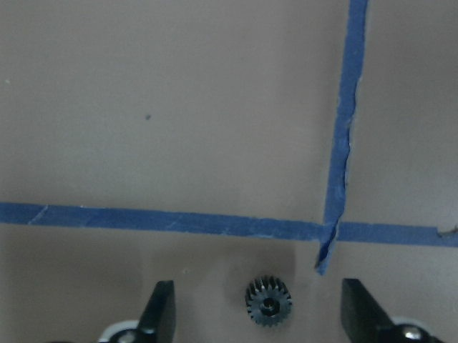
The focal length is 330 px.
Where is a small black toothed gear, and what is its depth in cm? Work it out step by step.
Pixel: (268, 296)
Edge pixels: (261, 277), (275, 325)
Span in pixels = √((275 − 261)² + (325 − 277)²) = 50 px
Physical span ≈ 2.3 cm
Depth = focal length × physical span ÷ span in pixels = 330 × 2.3 ÷ 50 = 15.2 cm
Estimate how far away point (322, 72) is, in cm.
15.5
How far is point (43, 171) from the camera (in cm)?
15.2
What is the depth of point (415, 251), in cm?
16.8
